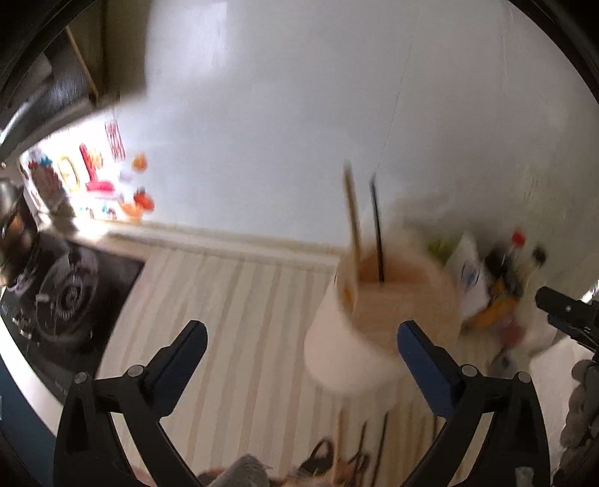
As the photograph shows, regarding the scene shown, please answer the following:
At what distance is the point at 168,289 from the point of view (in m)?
0.400

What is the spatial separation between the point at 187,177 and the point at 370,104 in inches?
12.19

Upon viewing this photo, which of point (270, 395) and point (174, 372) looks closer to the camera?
point (174, 372)

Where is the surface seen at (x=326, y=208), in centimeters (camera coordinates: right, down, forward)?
(3.9, -7.3, 36.7)

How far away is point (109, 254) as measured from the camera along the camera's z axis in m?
0.427

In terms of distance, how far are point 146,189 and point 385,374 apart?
500 mm

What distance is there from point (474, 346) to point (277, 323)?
1.420ft

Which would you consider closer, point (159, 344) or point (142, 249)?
point (159, 344)

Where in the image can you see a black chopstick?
[377, 224]

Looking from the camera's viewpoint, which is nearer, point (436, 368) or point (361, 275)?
point (436, 368)

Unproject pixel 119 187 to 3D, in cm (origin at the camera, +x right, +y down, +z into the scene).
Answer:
(-40.2, -14.2, 37.0)

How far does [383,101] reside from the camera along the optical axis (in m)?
0.226

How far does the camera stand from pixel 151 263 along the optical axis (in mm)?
434

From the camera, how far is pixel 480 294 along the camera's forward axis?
24.7 cm

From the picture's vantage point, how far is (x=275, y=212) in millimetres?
389

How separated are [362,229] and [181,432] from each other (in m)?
0.453

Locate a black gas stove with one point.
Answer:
(67, 296)

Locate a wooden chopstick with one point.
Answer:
(352, 214)

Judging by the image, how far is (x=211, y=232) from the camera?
1.458 ft

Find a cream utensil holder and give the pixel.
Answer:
(337, 355)

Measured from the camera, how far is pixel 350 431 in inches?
10.69

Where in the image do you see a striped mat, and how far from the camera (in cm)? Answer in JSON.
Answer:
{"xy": [231, 317], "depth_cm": 38.4}
